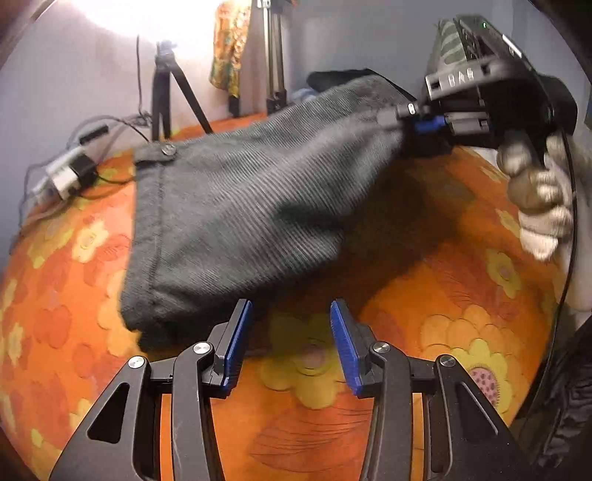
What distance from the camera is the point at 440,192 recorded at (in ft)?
0.908

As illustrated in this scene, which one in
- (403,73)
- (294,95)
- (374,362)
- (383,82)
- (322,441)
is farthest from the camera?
(403,73)

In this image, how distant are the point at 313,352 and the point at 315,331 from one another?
0.016m

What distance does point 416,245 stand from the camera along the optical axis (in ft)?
0.681

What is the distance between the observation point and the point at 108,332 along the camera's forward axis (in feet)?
0.448

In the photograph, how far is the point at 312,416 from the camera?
113 millimetres

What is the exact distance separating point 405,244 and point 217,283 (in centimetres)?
17.7

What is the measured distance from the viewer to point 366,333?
86mm

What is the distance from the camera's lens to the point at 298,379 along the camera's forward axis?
0.130 m

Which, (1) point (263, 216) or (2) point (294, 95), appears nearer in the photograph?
(1) point (263, 216)

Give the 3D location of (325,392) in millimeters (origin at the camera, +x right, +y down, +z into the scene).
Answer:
(22, 94, 124)

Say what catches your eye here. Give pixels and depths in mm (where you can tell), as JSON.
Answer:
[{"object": "striped pillow", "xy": [448, 44]}, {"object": "orange flowered bedspread", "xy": [426, 296], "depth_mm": 169}, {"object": "tripod", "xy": [162, 83], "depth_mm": 235}]

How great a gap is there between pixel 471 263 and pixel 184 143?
382mm

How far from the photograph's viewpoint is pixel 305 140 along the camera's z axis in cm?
27.8

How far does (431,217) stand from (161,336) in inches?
11.62

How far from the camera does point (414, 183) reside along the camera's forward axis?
28.4 cm

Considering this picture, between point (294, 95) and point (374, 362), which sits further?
point (294, 95)

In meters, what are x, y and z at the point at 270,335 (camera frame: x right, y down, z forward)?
(-0.015, 0.062, 0.149)
